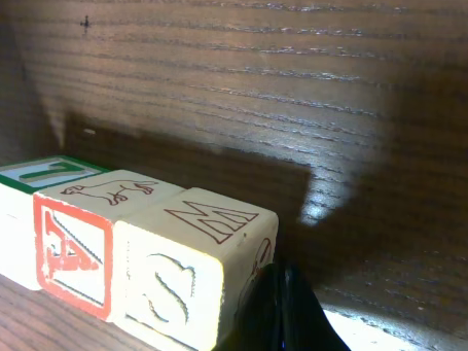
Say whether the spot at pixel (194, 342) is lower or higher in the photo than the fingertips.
In the photo, the spot at pixel (194, 342) appears lower than the fingertips.
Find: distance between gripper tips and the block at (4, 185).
Close to 83 millimeters.
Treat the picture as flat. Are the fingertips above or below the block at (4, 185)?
The fingertips appear below the block at (4, 185) in the picture.
